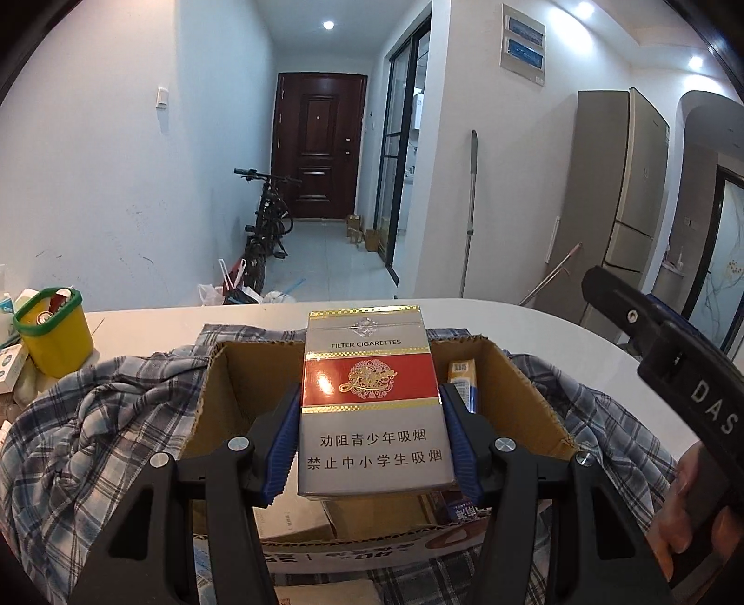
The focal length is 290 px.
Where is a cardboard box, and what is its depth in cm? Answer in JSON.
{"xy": [373, 431], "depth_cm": 9.6}
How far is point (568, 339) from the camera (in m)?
0.417
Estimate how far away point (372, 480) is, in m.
0.085
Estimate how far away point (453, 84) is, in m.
1.031
